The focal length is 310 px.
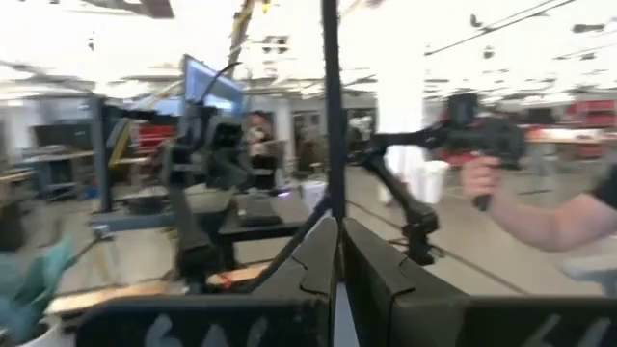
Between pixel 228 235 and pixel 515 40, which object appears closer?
pixel 228 235

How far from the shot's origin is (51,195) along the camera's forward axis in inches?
178.60

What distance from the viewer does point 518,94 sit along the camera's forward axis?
13.290 feet

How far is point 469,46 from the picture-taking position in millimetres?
4184

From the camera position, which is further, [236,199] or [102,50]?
[102,50]

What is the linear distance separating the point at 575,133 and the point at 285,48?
3880 mm

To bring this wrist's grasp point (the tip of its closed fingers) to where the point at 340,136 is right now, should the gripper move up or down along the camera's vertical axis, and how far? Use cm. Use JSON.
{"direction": "up", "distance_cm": 11.1}

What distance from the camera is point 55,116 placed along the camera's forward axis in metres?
4.42

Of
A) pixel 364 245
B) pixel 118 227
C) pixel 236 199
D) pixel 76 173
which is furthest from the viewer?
pixel 76 173

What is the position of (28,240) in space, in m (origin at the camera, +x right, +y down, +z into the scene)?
(-3.320, 0.752, 3.627)

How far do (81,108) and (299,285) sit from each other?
5.66m

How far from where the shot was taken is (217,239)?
1126mm

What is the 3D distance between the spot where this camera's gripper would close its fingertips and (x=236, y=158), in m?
0.44

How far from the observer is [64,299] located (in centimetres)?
78.7

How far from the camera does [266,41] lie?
14.767ft

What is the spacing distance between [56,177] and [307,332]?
5.87 m

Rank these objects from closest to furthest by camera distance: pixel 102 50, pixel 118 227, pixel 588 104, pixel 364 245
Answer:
pixel 364 245 < pixel 118 227 < pixel 588 104 < pixel 102 50

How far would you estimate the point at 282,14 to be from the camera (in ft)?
14.09

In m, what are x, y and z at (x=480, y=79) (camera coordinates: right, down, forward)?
(2.307, -1.321, 4.222)

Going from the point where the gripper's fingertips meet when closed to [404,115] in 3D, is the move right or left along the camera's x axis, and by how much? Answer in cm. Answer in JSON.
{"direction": "right", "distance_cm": 126.6}

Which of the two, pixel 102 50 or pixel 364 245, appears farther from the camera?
pixel 102 50

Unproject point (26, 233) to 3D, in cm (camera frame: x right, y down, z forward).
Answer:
(-348.3, 70.2, 378.0)

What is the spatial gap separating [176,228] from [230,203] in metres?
0.62

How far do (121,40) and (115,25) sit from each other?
18.2cm

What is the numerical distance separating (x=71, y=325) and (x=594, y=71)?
5.17 m

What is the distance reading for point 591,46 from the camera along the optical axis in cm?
366.8

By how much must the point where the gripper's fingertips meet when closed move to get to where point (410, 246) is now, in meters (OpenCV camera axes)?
(0.273, 0.181, 0.781)
